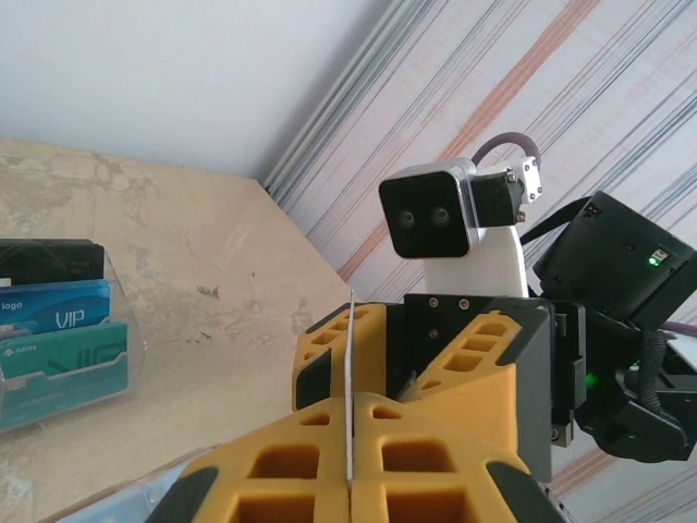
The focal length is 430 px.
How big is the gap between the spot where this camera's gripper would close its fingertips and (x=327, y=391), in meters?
0.066

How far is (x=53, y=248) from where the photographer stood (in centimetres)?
32.9

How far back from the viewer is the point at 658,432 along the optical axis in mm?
239

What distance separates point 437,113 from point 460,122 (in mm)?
47

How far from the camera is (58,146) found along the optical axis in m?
0.550

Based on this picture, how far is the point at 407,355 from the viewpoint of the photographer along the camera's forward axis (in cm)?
21.1

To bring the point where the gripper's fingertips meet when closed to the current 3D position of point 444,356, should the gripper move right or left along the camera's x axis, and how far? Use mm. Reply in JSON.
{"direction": "right", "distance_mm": 33}

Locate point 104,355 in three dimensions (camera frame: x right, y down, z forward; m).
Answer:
(-0.190, 0.076, 0.332)

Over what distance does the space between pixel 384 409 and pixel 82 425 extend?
1.071ft

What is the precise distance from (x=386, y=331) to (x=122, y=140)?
0.645m

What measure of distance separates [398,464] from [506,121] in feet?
2.466

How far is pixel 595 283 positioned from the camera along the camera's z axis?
231 millimetres

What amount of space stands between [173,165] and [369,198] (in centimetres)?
36.6

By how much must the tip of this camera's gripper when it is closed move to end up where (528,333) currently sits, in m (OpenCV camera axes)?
(0.063, -0.008, 0.051)

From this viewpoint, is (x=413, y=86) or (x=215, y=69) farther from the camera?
(x=413, y=86)

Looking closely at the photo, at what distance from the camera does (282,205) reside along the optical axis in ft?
3.107

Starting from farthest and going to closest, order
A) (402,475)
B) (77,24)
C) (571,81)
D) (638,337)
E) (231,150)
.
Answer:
1. (231,150)
2. (571,81)
3. (77,24)
4. (638,337)
5. (402,475)

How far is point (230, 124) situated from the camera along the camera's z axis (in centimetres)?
80.8

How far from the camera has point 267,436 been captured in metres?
0.074

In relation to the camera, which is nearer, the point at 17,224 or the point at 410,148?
the point at 17,224

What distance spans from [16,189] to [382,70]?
0.637 meters

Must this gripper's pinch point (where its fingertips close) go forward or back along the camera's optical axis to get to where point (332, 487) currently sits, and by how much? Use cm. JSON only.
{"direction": "back", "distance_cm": 3.5}

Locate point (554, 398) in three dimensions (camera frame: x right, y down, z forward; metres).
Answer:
(0.086, 0.057, 0.171)

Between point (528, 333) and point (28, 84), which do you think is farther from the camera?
point (28, 84)

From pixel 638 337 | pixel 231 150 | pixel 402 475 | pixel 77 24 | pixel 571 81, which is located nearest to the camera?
pixel 402 475

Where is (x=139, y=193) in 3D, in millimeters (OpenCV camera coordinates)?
(-285, -91, 589)

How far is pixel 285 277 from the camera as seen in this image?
676 millimetres
